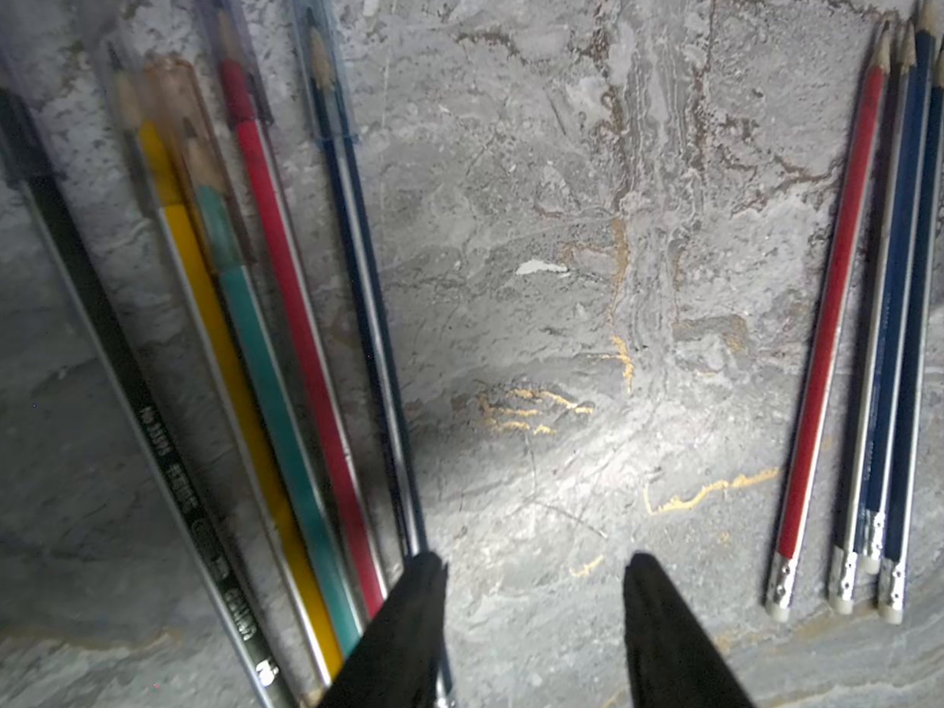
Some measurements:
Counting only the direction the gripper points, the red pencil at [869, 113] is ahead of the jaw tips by 11 centimeters.
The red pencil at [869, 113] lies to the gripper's right.
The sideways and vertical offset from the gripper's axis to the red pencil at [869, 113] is 11 centimeters right and 6 centimeters up.
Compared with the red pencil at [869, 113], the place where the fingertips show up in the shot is lower.
